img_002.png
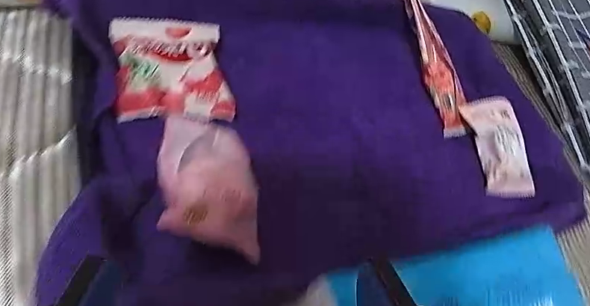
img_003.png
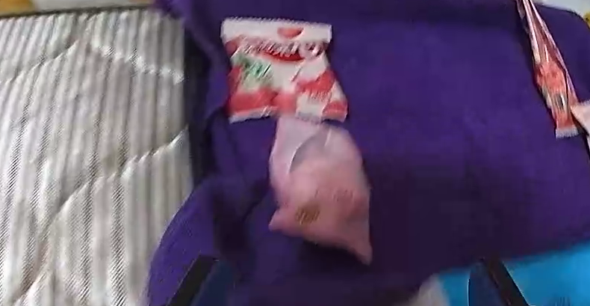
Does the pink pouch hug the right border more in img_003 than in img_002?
yes
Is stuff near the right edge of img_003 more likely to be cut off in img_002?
no
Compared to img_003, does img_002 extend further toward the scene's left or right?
right
